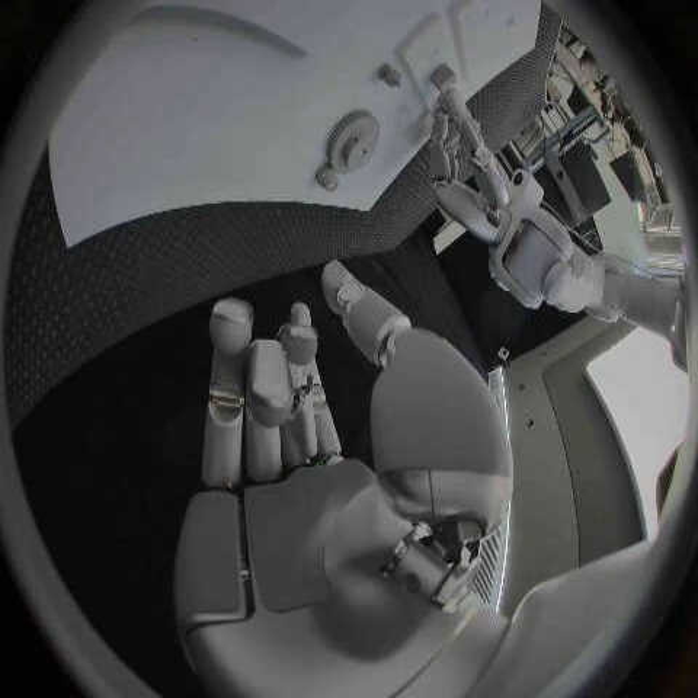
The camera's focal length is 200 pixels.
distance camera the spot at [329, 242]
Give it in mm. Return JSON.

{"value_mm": 347}

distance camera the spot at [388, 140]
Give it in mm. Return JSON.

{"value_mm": 188}

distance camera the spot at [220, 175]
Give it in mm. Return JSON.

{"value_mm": 111}

